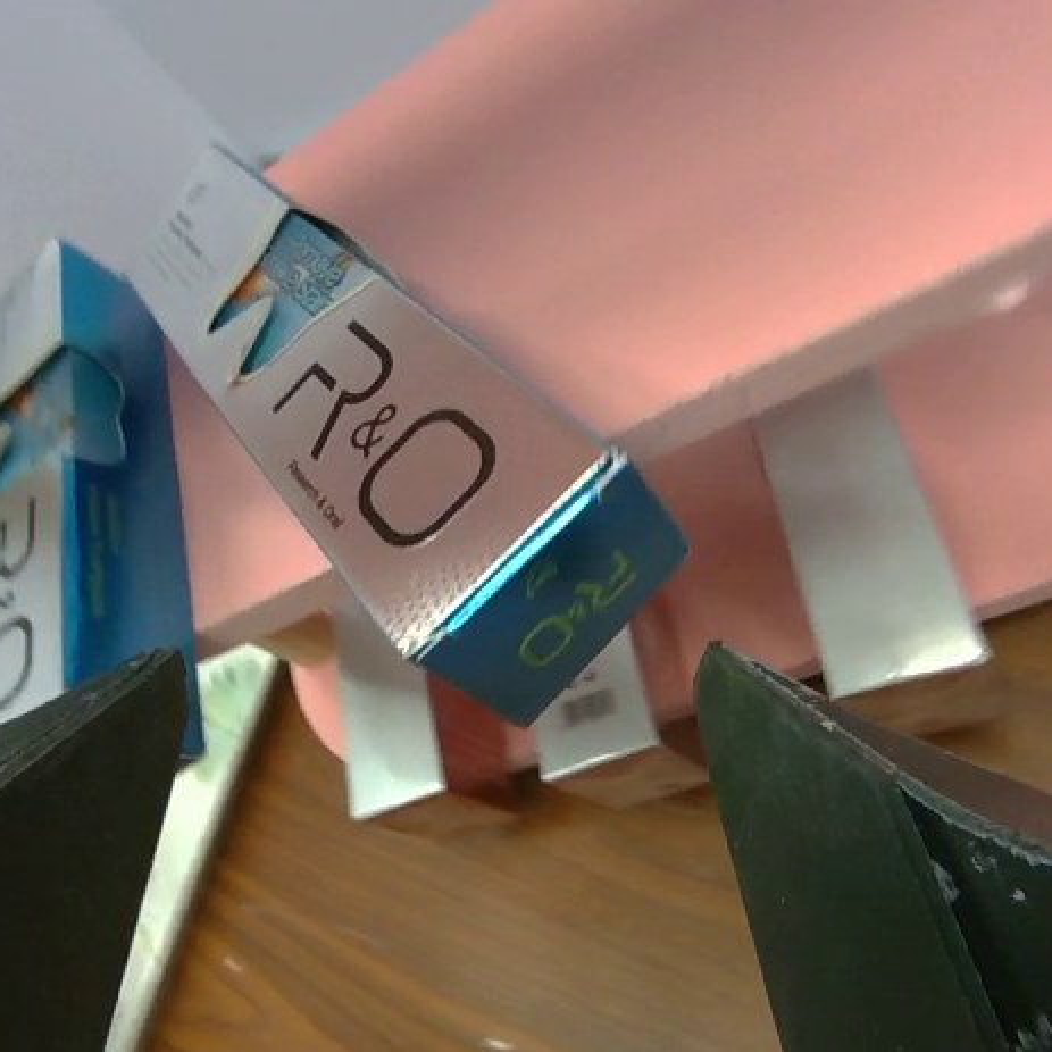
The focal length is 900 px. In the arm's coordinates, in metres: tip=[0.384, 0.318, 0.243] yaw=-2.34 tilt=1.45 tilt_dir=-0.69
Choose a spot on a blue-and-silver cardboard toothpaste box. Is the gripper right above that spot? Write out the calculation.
Blue-and-silver cardboard toothpaste box: pixel (496, 535)
Spot straight below the gripper: (436, 666)
Error right in the image: about 0.015 m
Error up in the image: about 0.017 m
Image right, in the arm's axes = (cos(yaw), sin(yaw)) = (cos(-2.34), sin(-2.34)) = (-0.696, -0.718)
Image up, in the arm's axes = (-sin(yaw), cos(yaw)) = (0.718, -0.696)
Move = error right * image right + error up * image up = 0.015 * (-0.696, -0.718) + 0.017 * (0.718, -0.696) = (0.002, -0.023) m
Target = tip + move = (0.384, 0.318) + (0.002, -0.023) = (0.386, 0.295) m
Length of the move = sqrt(0.002^2 + (-0.023)^2) = 0.023 m
Lined up (within 0.02 m)? 0.023 >= 0.02, so no
